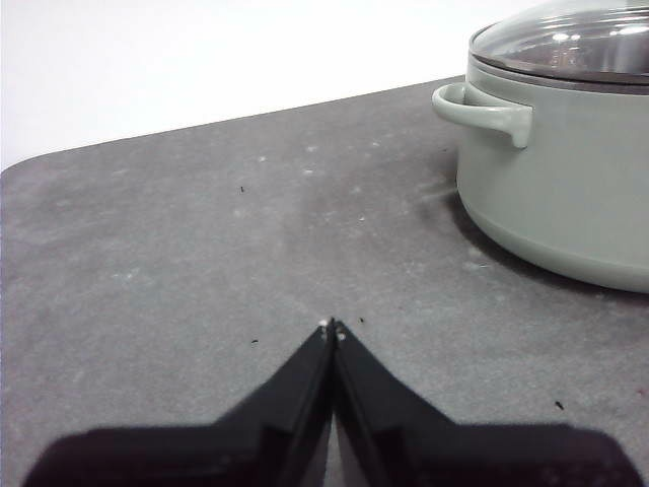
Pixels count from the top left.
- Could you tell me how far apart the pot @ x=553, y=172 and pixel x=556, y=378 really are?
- Around 116mm.
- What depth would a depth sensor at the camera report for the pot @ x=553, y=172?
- Approximately 269mm.
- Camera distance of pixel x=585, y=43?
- Roughly 383mm.
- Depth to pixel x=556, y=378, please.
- It's about 252mm away.
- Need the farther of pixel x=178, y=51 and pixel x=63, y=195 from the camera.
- I think pixel x=178, y=51.
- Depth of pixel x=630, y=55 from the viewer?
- 378mm from the camera.
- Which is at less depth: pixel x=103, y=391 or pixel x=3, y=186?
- Pixel x=103, y=391, I think.
